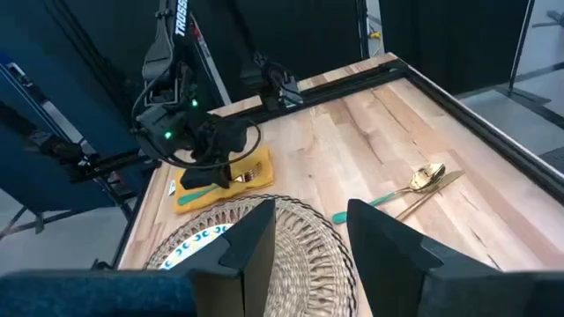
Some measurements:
Input: How far away does point 271,208 sit from the point where this was shot?
Output: 10 cm.
Input: What's the distance from my viewpoint to point 473,13?
Output: 149 cm.
Input: Please report the distance between the lens and point 70,214.
Output: 205 cm.
Input: Which object lies further away from the lens, point 275,39 or point 40,210?
Output: Point 40,210.
